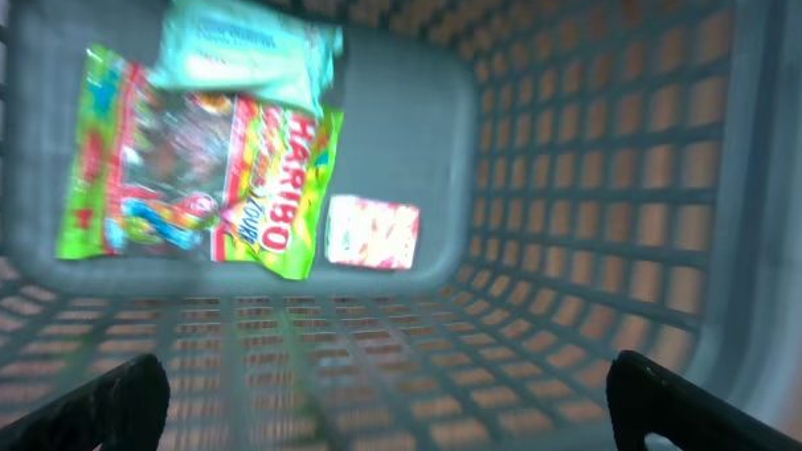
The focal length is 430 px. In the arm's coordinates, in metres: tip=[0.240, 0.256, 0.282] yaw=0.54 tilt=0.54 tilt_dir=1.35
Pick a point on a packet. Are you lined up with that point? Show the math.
Packet: pixel (237, 46)
Spot straight below the gripper: (263, 245)
Gap right in the picture ≈ -0.018 m
Gap up in the picture ≈ 0.140 m
Picture right, in the arm's axes = (cos(yaw), sin(yaw)) = (cos(0.54), sin(0.54)) = (0.858, 0.514)
Picture up, in the arm's axes = (-sin(yaw), cos(yaw)) = (-0.514, 0.858)
Move = gap right · picture right + gap up · picture up = -0.018 · (0.858, 0.514) + 0.140 · (-0.514, 0.858) = (-0.087, 0.111) m
Goal = tip + move = (0.240, 0.256) + (-0.087, 0.111) = (0.153, 0.367) m
Distance to move = √((-0.087)² + 0.111²) = 0.141 m
Lined up (within 0.02 m)? 0.141 ≥ 0.02, so no
